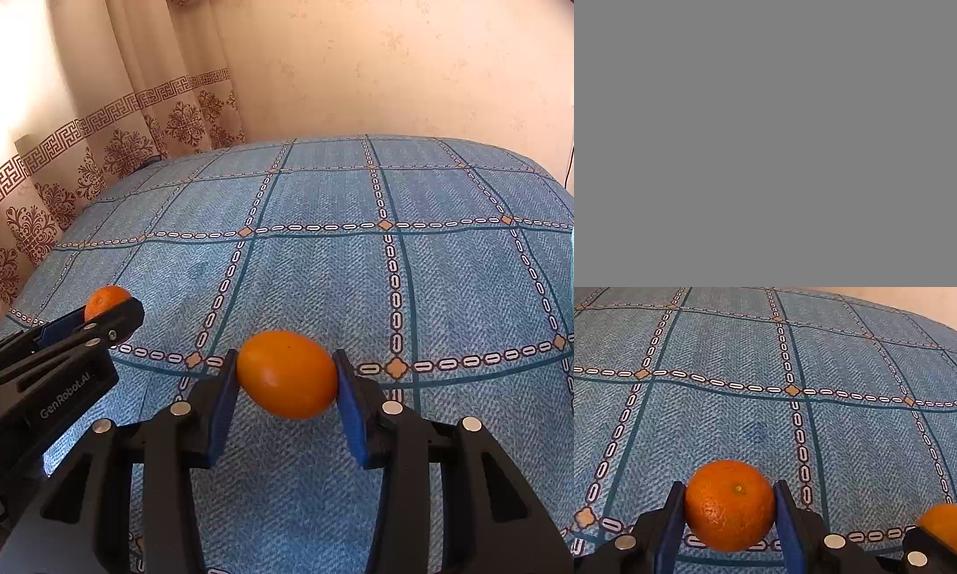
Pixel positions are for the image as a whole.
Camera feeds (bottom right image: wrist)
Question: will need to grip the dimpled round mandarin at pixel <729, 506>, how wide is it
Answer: 3.6 centimeters

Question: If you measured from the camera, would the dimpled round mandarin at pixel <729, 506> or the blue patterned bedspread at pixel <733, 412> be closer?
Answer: the dimpled round mandarin

